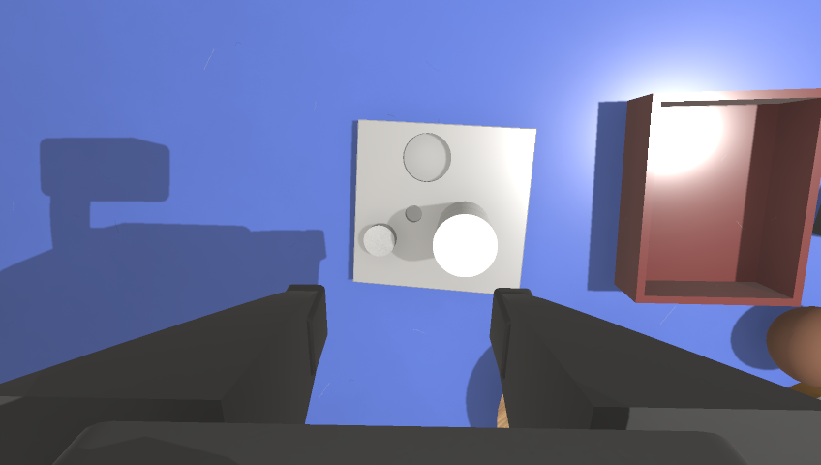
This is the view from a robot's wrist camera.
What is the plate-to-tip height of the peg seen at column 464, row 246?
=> 49 millimeters.
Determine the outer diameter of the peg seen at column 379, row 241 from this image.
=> 18 millimeters.
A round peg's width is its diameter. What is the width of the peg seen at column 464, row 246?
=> 29 millimeters.
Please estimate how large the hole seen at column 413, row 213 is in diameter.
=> 10 millimeters.
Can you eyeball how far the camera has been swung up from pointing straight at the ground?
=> 13 deg.
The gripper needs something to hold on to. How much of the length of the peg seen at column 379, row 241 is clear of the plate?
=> 8 millimeters.
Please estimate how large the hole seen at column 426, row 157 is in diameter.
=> 27 millimeters.
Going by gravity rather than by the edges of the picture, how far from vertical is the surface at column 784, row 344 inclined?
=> 14 deg.
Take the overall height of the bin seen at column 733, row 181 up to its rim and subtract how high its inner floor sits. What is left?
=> 28 millimeters.
